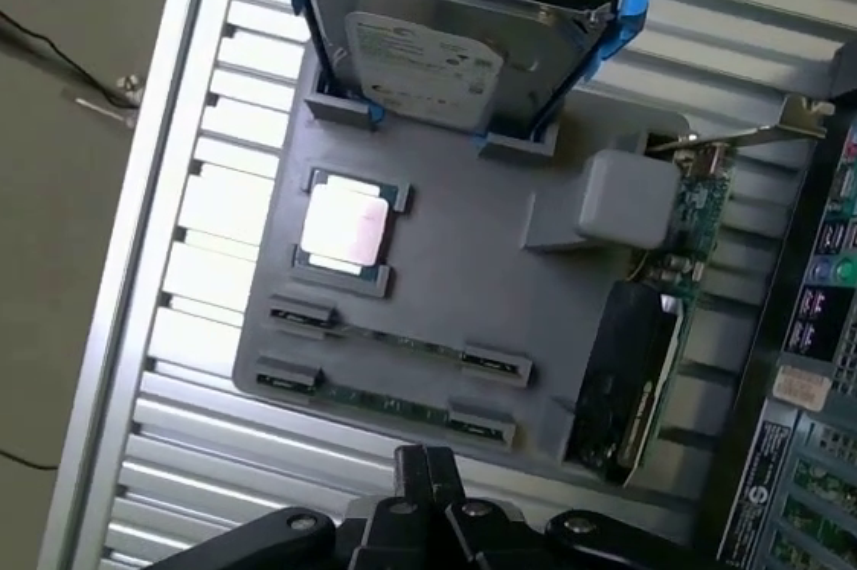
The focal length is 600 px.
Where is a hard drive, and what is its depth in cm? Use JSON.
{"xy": [424, 55], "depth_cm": 23.5}
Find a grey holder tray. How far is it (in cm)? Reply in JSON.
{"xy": [500, 294], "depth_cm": 33.3}
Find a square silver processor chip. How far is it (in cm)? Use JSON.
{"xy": [345, 224], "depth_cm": 32.2}
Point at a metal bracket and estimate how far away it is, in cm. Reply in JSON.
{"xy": [796, 119], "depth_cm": 20.9}
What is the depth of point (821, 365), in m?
0.292
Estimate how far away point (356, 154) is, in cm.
33.3
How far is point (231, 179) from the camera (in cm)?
34.9
